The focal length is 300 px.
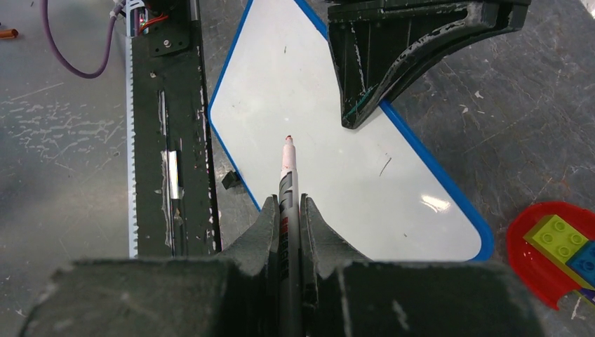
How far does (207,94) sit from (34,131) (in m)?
0.31

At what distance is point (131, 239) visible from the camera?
41.7 centimetres

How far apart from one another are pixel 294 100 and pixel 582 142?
1.062 ft

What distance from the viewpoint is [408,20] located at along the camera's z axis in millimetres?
164

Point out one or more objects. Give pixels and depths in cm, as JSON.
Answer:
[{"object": "red-tipped marker", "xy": [286, 165], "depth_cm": 16.6}]

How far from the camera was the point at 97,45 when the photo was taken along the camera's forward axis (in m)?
0.50

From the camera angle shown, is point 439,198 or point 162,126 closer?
point 439,198

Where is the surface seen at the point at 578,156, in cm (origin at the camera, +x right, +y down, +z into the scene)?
(31.1, -1.5, 33.1)

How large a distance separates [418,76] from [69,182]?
504mm

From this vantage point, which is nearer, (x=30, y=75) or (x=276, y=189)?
(x=276, y=189)

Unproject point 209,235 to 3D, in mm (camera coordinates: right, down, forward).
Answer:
(-114, 87, 398)

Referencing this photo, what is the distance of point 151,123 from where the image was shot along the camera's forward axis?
44.9 cm

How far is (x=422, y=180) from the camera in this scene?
0.21 meters

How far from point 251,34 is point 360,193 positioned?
0.602 feet

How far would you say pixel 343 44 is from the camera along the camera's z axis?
8.14 inches

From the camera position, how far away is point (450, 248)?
214 millimetres

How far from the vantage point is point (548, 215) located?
29.2cm

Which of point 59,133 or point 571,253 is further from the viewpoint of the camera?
point 59,133
